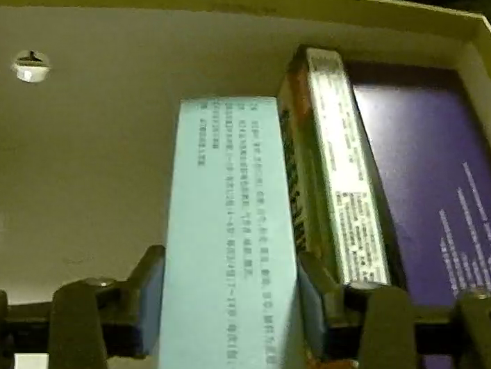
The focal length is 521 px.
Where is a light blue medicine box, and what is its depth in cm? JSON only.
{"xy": [230, 239], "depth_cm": 13.8}
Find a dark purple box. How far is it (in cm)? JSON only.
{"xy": [445, 204], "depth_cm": 20.2}
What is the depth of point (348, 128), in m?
0.214
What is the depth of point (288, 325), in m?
0.115
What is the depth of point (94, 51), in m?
0.231
